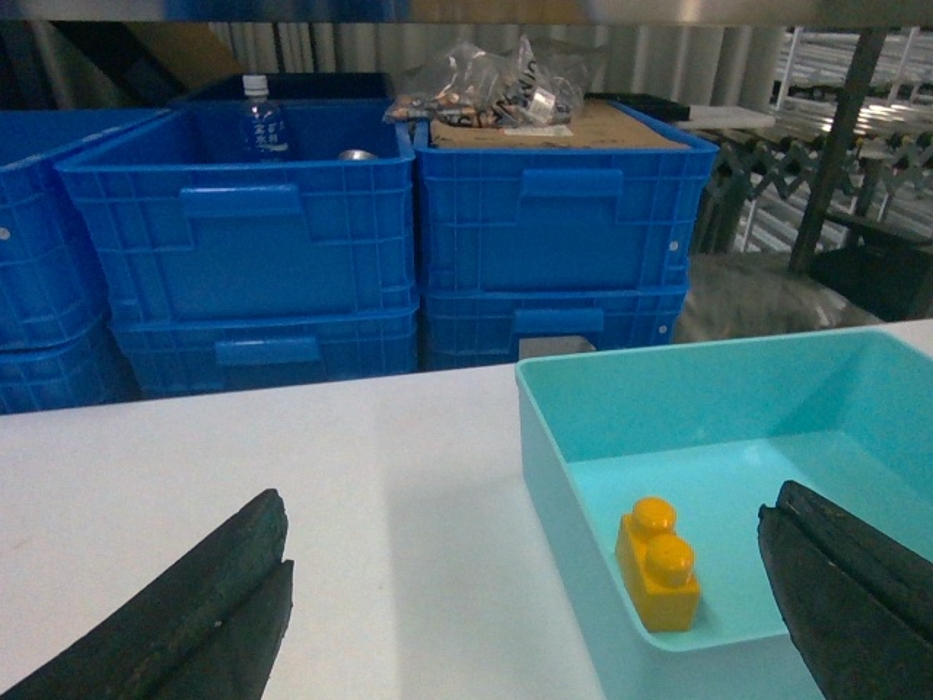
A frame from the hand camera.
(1) Compute the depth of the yellow brick at column 659, row 566 in camera coordinates.
A) 0.60 meters
B) 0.18 meters
C) 0.33 meters
D) 1.09 meters
Solution: C)
(2) What's the end-effector-frame vertical offset between the gripper's line and the yellow brick at column 659, row 566?
A) 0.19 meters down
B) 0.19 meters up
Solution: A)
(3) Relative to my gripper, is the yellow brick at column 659, row 566 on the left or the right?
A) right
B) left
Solution: A)
